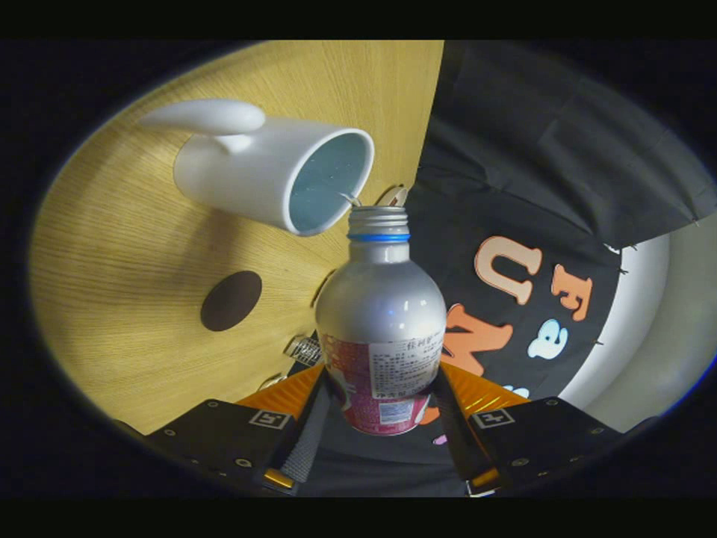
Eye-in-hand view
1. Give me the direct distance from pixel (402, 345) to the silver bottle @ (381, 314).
around 1.9 centimeters
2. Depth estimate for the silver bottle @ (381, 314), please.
around 9.4 centimeters
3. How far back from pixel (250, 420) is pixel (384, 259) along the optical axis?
around 3.9 centimeters
